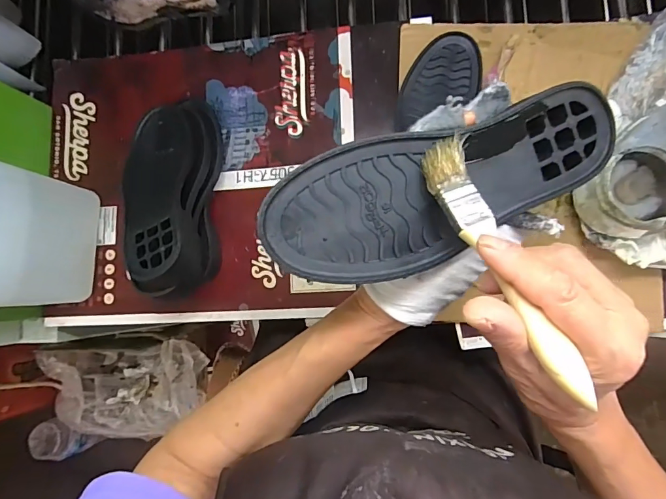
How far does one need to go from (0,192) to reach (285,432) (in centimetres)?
32.5

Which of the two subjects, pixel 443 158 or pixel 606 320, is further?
pixel 443 158

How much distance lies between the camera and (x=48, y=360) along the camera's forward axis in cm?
108.8

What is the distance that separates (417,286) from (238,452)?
17.8 cm

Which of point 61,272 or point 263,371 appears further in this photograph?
point 61,272

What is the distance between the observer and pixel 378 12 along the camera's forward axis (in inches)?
29.59

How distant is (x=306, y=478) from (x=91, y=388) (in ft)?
3.682

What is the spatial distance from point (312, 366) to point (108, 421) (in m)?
1.072

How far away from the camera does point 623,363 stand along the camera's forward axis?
0.579 ft

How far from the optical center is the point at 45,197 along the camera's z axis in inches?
17.02

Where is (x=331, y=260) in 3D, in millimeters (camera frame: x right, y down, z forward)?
(0, 6, 230)

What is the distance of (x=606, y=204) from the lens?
1.123 ft

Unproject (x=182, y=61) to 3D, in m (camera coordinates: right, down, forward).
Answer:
(-0.183, -0.232, 0.526)

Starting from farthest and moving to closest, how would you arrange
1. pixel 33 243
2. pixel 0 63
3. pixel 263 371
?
pixel 0 63
pixel 33 243
pixel 263 371

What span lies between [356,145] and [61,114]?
0.482 metres

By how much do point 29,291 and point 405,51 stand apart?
45.0cm

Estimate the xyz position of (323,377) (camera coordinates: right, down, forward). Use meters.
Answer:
(-0.006, 0.091, 0.301)

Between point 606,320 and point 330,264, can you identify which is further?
point 330,264

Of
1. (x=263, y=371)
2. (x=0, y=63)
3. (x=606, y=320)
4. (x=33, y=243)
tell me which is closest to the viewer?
(x=606, y=320)

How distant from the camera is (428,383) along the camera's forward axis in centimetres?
41.7

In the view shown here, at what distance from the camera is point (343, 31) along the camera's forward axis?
48.0 cm

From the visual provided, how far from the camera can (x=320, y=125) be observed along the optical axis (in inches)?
18.67

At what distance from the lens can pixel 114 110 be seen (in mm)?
540
